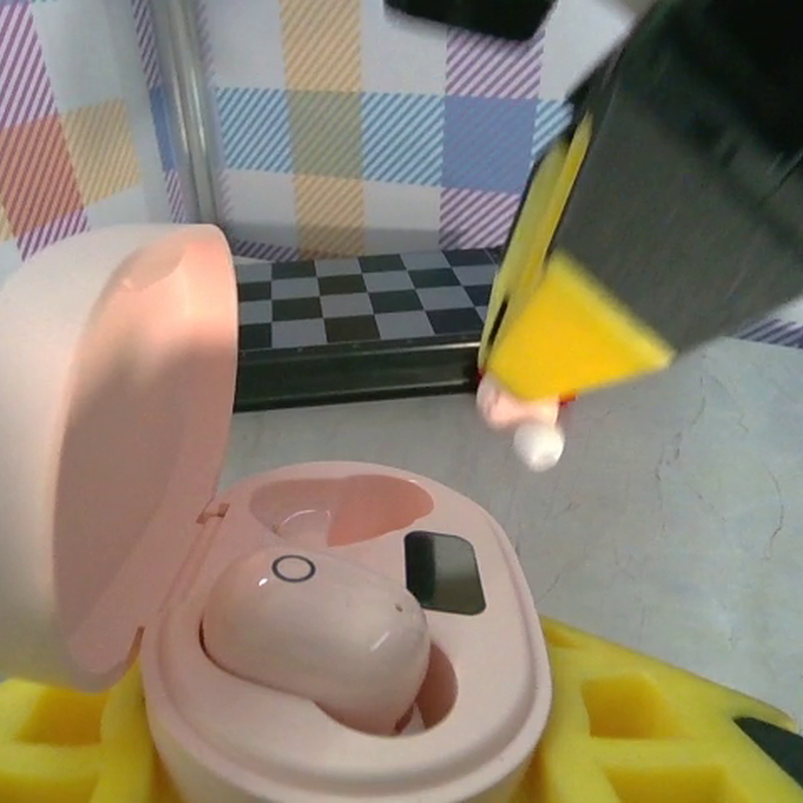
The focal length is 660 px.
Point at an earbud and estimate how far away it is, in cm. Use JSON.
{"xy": [310, 626], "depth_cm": 6.8}
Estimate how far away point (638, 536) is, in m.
0.367
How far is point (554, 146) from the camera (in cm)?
17.4
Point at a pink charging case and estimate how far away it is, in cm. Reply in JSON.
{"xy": [39, 576], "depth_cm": 6.1}
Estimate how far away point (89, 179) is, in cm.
65.3
